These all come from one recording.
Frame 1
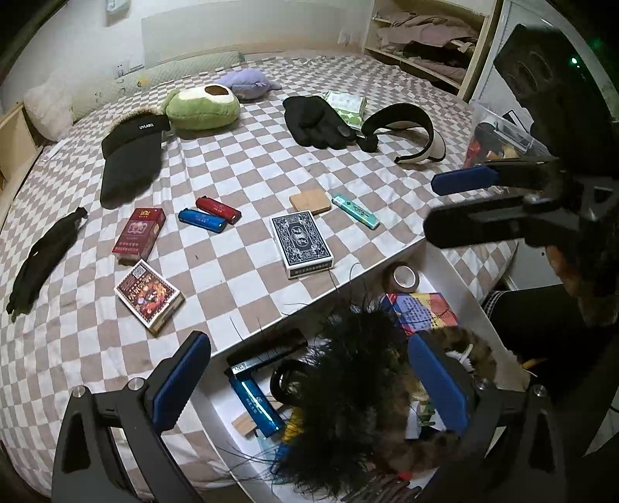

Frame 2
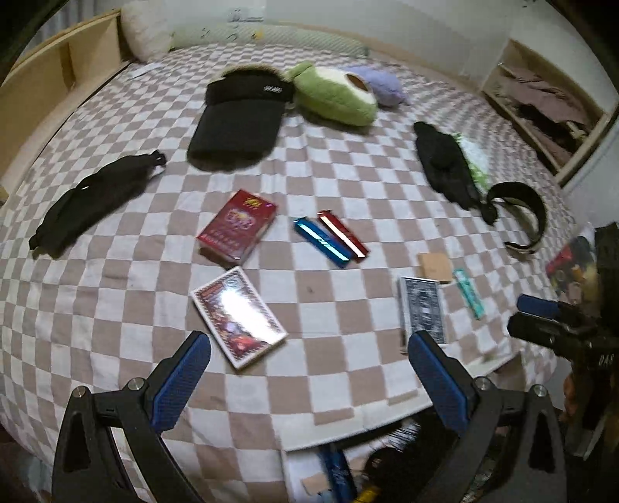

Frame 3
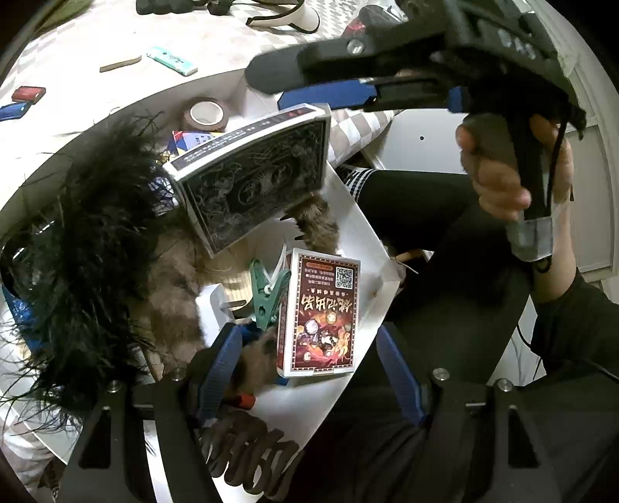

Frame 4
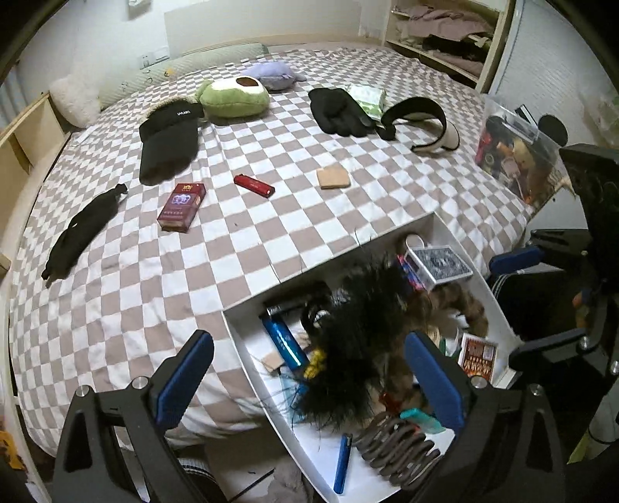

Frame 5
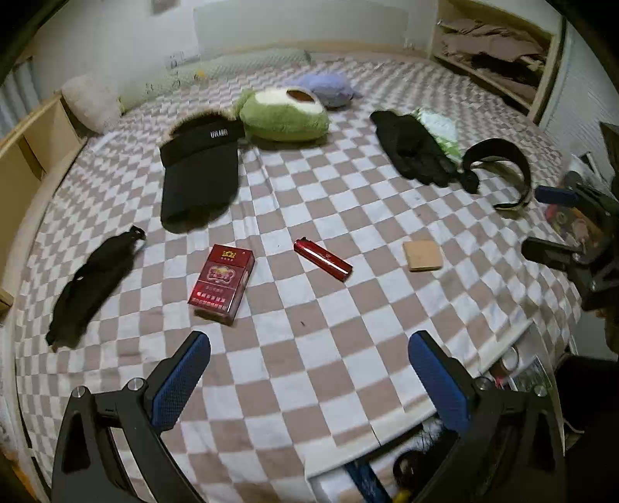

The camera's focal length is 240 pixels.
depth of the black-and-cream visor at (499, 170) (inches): 16.1
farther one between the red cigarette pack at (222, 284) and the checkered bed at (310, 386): red cigarette pack
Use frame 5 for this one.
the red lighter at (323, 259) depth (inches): 11.5
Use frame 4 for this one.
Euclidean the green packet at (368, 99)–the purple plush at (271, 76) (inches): 11.5
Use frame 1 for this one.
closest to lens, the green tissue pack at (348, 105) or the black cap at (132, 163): black cap
